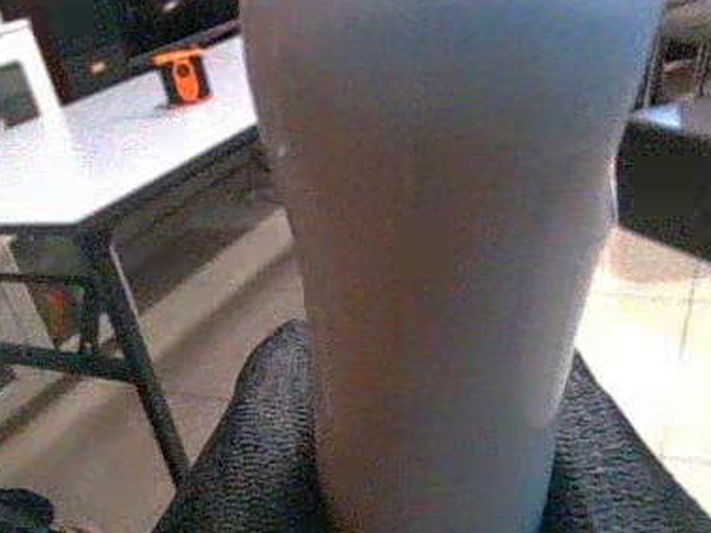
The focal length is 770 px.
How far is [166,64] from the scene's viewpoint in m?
1.18

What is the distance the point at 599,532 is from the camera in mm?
62

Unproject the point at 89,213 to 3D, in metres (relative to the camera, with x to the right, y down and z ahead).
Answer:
(-0.260, -0.051, 0.746)

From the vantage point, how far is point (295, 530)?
6.1cm

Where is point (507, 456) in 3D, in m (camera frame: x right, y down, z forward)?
(0.011, 0.014, 0.057)

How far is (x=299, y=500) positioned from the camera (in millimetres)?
64

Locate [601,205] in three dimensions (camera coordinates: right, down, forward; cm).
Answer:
(2.1, -0.5, 6.6)

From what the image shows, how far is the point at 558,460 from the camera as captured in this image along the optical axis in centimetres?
6.9

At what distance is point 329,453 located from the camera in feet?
0.20

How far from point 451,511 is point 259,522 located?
1.5cm

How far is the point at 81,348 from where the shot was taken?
91.9 cm

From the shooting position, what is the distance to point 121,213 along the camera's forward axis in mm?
792

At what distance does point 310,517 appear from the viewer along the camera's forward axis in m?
0.06
